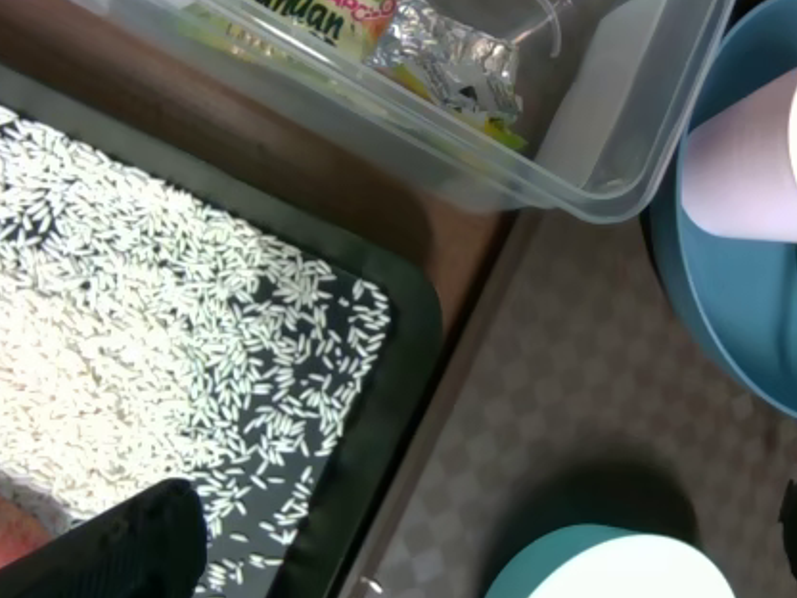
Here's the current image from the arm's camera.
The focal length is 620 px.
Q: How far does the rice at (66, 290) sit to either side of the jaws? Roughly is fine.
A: 15 centimeters to the left, roughly.
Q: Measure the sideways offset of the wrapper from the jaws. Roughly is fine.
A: 6 centimeters to the left, roughly.
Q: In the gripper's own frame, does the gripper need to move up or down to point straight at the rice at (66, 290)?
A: To aim directly at the rice at (66, 290), the end effector must shift, in its own frame, down.
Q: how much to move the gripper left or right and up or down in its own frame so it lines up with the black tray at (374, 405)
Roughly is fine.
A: Go 5 centimeters to the left and 8 centimeters down.
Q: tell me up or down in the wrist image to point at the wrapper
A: Up from the camera's view.
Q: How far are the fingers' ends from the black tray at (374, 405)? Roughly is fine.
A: Around 16 centimeters to the black tray.
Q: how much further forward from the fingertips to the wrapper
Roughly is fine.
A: Approximately 19 centimeters.
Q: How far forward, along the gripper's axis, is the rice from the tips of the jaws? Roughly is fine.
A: That'd be 12 centimeters.
